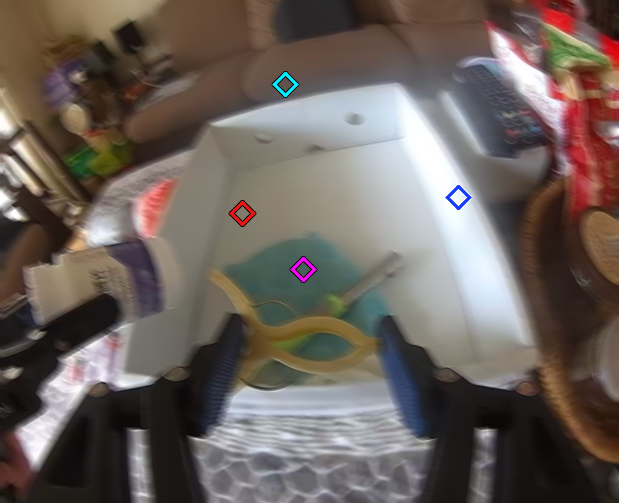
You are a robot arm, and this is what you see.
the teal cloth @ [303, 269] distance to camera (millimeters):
300
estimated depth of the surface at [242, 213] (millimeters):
404
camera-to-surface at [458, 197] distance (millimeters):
232
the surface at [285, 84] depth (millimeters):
872
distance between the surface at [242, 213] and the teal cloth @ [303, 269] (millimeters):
157
